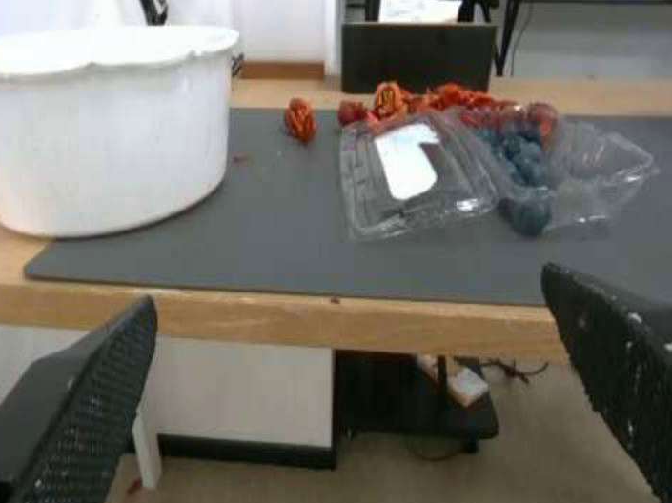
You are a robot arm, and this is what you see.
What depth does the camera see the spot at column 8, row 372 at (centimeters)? The range from the camera to the spot at column 8, row 372 is 117.0 centimetres.
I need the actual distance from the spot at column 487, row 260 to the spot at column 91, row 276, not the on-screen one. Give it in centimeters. From the spot at column 487, row 260 to the spot at column 91, row 276 it is 25.5 centimetres.
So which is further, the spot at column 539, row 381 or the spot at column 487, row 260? Between the spot at column 539, row 381 and the spot at column 487, row 260, the object deeper in the scene is the spot at column 539, row 381.
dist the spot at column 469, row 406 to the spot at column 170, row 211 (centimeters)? As the crow flies, the spot at column 469, row 406 to the spot at column 170, row 211 is 110.7 centimetres.
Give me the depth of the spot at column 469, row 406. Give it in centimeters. Relative to the camera, the spot at column 469, row 406 sits at a depth of 127.8 centimetres.
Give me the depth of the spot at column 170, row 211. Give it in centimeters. The spot at column 170, row 211 appears at a camera distance of 34.3 centimetres.
